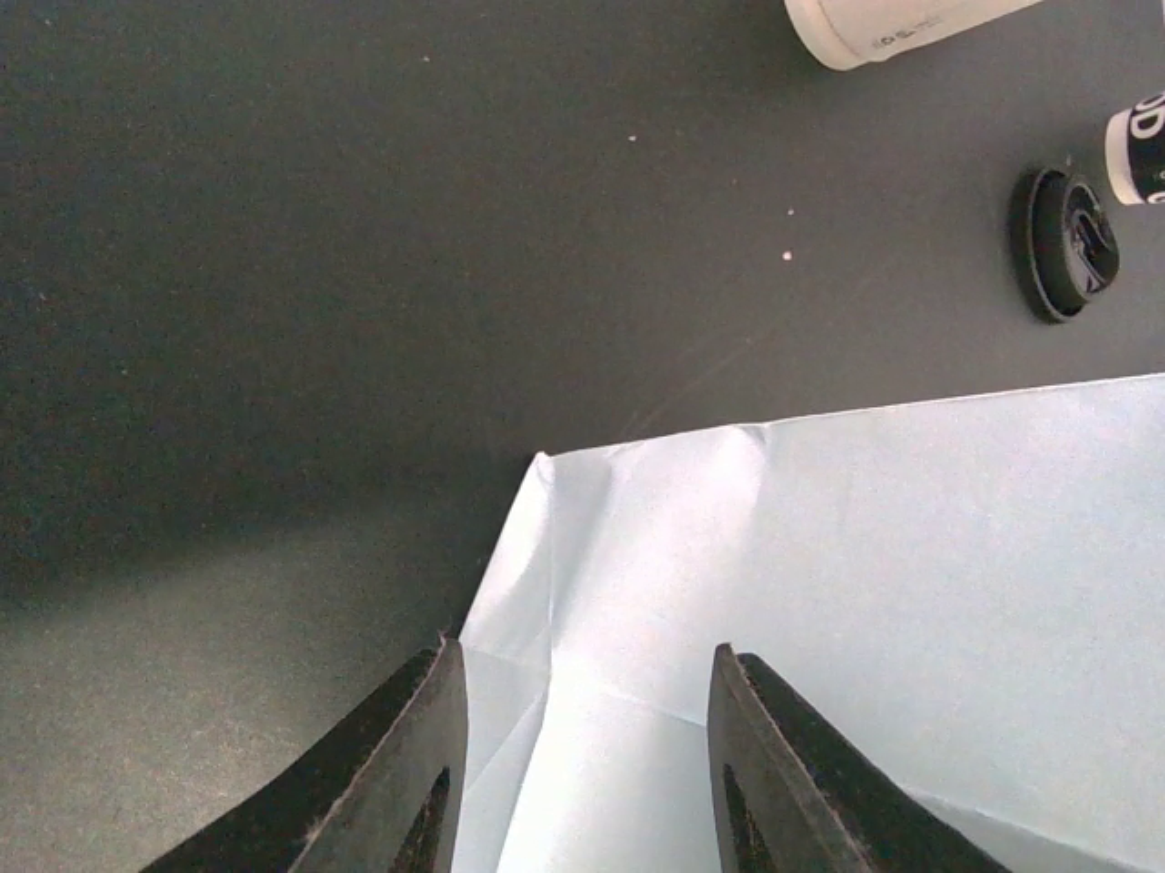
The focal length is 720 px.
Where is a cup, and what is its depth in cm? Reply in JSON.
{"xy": [1134, 137], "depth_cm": 45.0}
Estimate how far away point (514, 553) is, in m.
0.192
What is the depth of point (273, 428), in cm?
16.0
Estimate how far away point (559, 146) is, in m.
0.208
